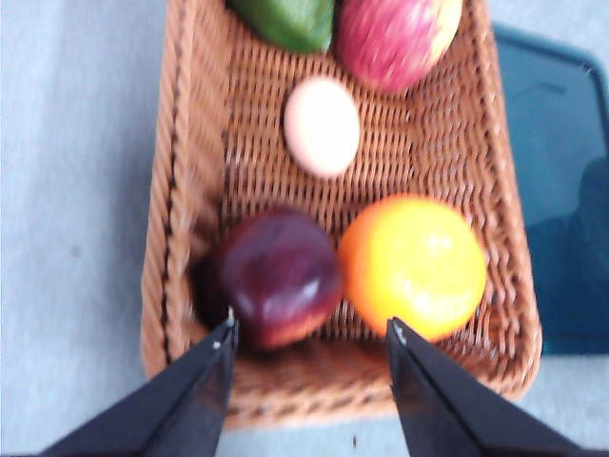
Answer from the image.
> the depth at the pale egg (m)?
Approximately 0.239 meters
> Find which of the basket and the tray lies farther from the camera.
The tray
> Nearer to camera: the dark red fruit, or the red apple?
The dark red fruit
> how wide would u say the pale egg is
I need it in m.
Approximately 0.044 meters
